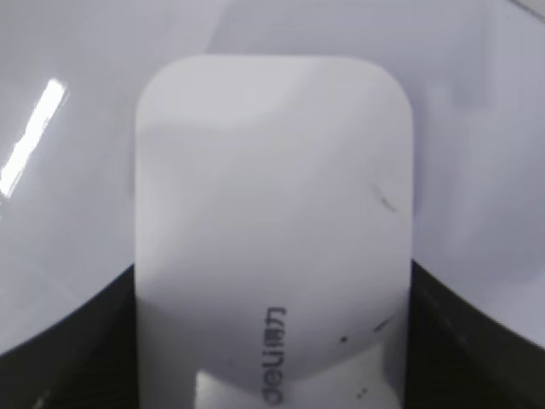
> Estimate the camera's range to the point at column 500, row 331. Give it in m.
0.078
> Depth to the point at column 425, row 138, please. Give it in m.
0.127
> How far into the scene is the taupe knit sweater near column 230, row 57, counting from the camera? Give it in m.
taupe knit sweater not found
